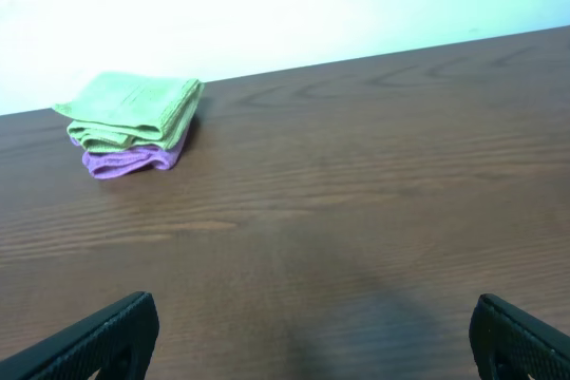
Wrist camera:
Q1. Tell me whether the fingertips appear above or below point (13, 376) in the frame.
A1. Above

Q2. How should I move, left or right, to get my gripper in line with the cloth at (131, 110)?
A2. Left

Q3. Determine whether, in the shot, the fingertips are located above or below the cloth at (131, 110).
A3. Below

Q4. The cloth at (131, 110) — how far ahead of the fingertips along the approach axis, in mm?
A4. 321mm

